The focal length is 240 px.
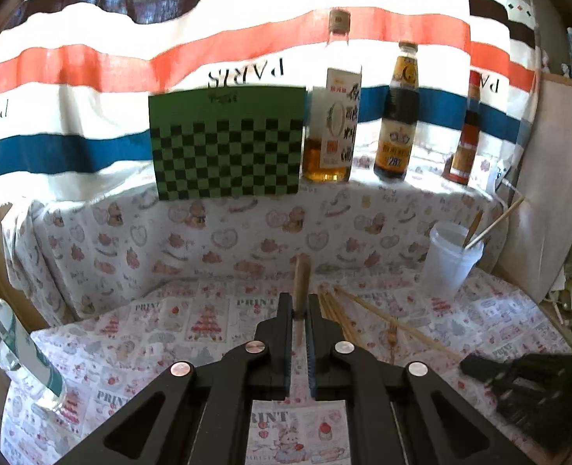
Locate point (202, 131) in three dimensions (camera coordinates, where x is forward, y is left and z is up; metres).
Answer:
(0.233, 0.090, 0.109)

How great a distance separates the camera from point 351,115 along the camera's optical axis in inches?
11.37

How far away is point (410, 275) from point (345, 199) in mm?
194

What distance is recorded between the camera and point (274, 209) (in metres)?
0.316

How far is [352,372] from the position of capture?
0.213 feet

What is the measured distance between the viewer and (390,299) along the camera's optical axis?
13.22 inches

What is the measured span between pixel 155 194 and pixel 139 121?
11.4 centimetres

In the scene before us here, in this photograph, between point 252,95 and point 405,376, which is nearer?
point 405,376

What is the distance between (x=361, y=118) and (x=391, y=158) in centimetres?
8.2

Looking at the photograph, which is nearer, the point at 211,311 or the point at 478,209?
the point at 211,311

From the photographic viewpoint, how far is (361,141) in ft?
1.223

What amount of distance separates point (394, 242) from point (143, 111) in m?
0.450

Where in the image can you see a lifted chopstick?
(301, 279)

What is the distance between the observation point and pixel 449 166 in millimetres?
401

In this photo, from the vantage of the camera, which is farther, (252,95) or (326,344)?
(252,95)

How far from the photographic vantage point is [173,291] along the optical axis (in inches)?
13.10

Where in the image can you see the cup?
[448, 258]

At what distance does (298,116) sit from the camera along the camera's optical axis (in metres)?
0.242

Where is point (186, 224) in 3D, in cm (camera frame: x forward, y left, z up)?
(30.5, 13.4, 1.1)
